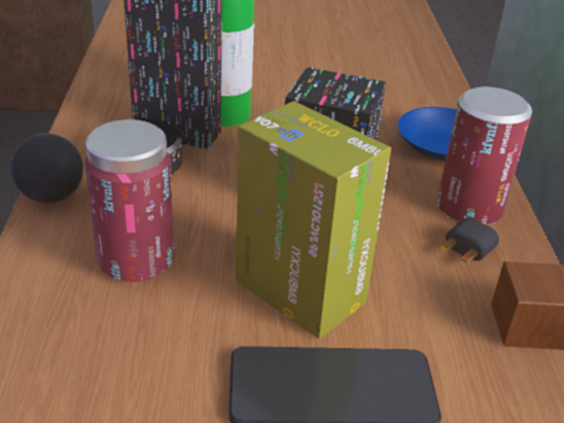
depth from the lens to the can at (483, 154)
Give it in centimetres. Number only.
66.7
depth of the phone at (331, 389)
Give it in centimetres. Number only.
53.4
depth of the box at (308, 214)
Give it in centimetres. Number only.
53.0
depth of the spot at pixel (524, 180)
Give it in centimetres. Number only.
142.4
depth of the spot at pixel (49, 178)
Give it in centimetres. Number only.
67.2
